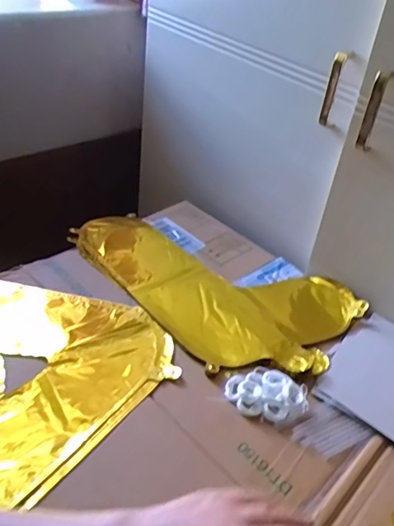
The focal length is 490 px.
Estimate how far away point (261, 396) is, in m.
0.542
